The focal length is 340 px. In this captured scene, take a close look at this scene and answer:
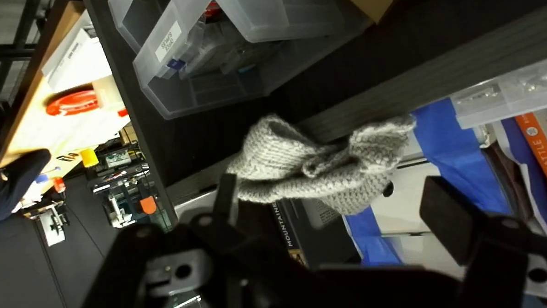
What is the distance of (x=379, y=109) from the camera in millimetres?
242

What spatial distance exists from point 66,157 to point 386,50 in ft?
7.418

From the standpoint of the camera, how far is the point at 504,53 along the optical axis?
17.9 cm

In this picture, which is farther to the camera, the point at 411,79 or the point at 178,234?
the point at 411,79

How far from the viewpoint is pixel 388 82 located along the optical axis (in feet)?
0.756

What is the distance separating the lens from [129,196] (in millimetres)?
5298

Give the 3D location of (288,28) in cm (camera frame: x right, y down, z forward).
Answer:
(1.8, -15.3, 40.9)

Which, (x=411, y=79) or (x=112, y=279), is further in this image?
(x=411, y=79)

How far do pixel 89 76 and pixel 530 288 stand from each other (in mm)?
1177

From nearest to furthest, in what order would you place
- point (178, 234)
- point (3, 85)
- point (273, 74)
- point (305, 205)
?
1. point (178, 234)
2. point (305, 205)
3. point (273, 74)
4. point (3, 85)

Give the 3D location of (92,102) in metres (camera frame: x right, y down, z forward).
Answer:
(-0.729, -0.206, 1.346)

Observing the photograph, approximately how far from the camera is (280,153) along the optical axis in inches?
11.32

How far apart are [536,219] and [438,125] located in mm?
107

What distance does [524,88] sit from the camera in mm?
194

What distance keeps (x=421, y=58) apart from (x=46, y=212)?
232.74 inches

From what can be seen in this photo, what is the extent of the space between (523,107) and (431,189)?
95 mm

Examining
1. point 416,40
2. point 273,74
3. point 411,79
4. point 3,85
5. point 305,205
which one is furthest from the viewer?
point 3,85

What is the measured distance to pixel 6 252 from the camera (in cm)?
478.4

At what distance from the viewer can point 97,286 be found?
0.084m

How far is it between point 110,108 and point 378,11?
108.6 cm

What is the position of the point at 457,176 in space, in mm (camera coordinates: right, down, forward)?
(163, 20, 301)

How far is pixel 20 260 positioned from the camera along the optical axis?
481.0 cm

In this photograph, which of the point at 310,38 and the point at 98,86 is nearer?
the point at 310,38
